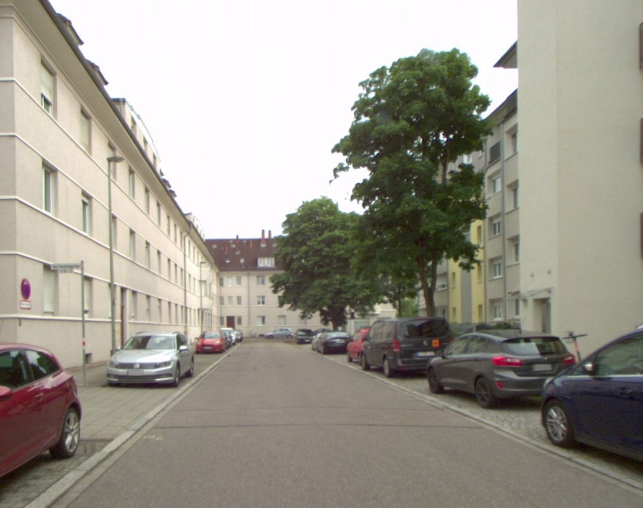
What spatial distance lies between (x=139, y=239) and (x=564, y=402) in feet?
76.9

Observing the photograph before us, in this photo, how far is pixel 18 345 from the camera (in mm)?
12315

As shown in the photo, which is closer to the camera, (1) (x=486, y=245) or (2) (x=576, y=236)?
(2) (x=576, y=236)

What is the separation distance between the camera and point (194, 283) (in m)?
47.9

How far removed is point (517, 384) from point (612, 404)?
12.1 feet

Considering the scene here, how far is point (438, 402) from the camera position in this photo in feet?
39.4

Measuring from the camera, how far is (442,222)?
29530mm

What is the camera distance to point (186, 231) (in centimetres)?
4368

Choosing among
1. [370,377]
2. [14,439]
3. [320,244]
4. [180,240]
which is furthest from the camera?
[320,244]

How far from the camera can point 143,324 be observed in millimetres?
26355

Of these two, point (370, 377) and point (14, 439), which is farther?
point (370, 377)

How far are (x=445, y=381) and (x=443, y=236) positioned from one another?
59.3 ft

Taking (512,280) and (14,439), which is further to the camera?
(512,280)

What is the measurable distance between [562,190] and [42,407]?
51.4 ft

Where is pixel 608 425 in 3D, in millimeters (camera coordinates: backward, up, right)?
(-5836, -1868, 3034)

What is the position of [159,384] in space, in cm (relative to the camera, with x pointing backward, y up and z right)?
(-1238, -325, -412)

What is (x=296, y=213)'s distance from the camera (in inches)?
2565

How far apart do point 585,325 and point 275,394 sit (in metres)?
9.73

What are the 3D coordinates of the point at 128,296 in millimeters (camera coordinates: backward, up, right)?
(-23750, -1971, -9221)

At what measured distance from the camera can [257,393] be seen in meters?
12.5

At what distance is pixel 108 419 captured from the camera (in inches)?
346

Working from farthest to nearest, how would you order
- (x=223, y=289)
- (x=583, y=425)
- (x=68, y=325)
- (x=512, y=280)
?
(x=223, y=289)
(x=512, y=280)
(x=68, y=325)
(x=583, y=425)

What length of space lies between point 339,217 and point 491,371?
54.3 meters
